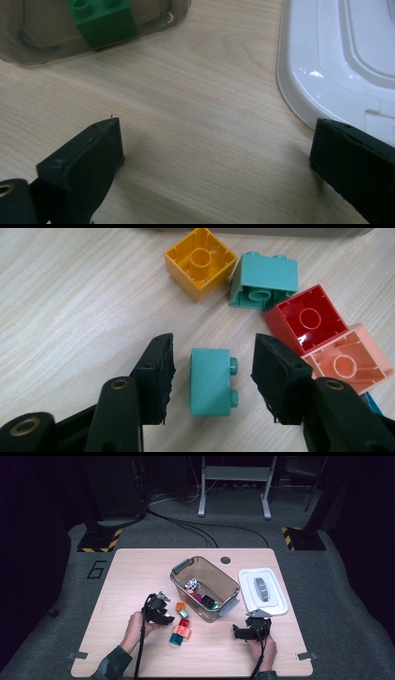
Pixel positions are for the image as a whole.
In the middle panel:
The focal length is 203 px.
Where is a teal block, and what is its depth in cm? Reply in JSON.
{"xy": [210, 382], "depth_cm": 11.1}
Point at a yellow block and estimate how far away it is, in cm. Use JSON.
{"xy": [200, 261], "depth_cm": 12.8}
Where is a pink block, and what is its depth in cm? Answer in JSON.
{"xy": [346, 363], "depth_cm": 11.4}
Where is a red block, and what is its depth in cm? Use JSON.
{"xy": [308, 319], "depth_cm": 12.1}
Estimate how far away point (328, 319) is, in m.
0.12
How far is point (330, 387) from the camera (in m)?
0.07
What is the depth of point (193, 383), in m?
0.11
